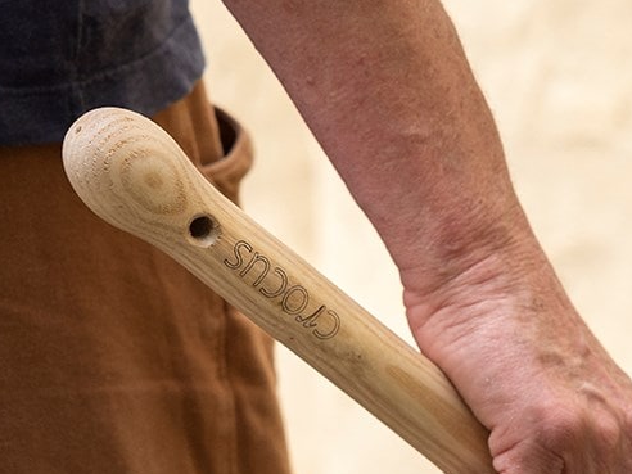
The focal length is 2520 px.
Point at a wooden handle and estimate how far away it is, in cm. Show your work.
Position in the image: (271, 287)
Endpoints: (75, 125), (491, 468)
Size in the image = √((491 - 75)² + (468 - 125)²) = 539 px
Actual size ≈ 14.0 cm
Depth = focal length · actual size / size in the image = 2520 · 14.0 / 539 = 65.5 cm
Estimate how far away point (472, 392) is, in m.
0.670
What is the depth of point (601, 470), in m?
0.664
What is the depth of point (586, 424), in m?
0.656
